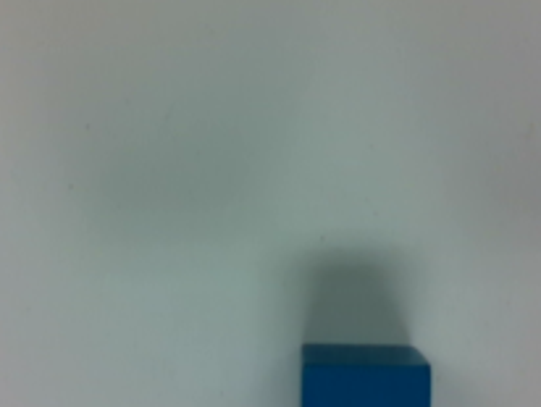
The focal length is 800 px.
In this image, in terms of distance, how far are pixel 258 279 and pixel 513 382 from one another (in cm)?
7.0

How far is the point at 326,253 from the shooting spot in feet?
0.678

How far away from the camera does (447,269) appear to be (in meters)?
0.208

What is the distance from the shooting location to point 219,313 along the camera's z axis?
0.206 meters

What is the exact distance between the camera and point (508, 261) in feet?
0.682

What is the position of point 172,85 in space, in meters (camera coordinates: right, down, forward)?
(-0.025, -0.030, 0.206)

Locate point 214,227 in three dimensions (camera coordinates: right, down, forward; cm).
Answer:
(-1.4, 0.6, 20.6)

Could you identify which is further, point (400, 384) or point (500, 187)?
point (500, 187)

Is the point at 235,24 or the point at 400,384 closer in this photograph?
the point at 400,384

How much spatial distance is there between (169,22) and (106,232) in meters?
0.056

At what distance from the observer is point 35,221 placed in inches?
8.05

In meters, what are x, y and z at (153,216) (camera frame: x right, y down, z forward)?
(-0.030, 0.003, 0.205)

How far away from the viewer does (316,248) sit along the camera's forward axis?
0.207m

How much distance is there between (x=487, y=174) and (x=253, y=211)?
6.0cm

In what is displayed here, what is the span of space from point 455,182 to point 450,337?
40 mm

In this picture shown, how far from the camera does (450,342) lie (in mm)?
207

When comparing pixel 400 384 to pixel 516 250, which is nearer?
pixel 400 384

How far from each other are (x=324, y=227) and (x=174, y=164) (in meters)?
0.042

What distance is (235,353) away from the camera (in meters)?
0.205

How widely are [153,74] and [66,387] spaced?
83 millimetres

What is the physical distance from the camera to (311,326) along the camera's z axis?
20.6 cm
